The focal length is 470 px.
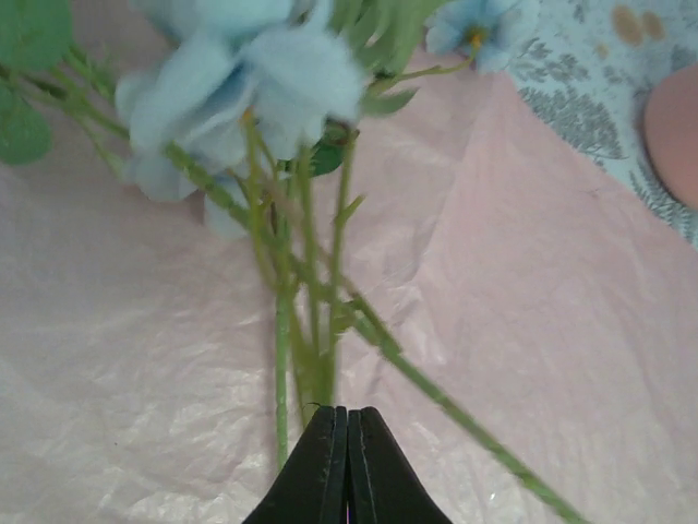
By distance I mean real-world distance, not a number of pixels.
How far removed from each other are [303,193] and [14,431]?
0.482 feet

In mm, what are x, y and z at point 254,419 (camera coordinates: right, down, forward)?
(-41, 69, 205)

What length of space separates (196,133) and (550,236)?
24.7 centimetres

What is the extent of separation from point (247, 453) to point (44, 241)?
12.0 centimetres

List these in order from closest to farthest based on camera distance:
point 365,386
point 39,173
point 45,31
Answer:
1. point 45,31
2. point 39,173
3. point 365,386

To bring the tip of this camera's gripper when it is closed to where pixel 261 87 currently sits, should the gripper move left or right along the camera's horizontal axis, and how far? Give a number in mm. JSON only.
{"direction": "left", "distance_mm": 25}

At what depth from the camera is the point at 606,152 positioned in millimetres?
359

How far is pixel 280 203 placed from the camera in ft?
0.70

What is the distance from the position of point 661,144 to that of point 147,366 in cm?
38.8

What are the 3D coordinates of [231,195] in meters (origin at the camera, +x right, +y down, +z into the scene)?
(-0.051, -0.029, 0.203)

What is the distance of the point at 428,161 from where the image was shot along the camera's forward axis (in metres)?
0.27

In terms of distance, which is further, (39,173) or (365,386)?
(365,386)

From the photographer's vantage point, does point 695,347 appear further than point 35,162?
Yes

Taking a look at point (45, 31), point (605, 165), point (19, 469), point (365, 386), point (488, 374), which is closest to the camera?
point (45, 31)

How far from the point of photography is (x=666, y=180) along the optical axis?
0.37 meters

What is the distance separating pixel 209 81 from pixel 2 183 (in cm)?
10.9

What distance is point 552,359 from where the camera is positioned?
0.29m

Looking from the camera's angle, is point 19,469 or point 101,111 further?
point 101,111

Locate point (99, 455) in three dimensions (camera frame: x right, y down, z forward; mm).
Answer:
(-96, 74, 178)

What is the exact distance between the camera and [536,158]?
1.048 feet

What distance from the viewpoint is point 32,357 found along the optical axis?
0.17 m

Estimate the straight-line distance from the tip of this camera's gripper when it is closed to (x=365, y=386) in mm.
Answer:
138

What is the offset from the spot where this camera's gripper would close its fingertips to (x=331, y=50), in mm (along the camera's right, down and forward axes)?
(-5, -92, 33)

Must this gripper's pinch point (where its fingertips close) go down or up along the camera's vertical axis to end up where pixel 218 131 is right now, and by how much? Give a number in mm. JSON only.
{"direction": "up", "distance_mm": 75}

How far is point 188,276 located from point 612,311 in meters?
0.28

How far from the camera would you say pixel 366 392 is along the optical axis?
23.1 cm

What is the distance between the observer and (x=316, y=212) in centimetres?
23.6
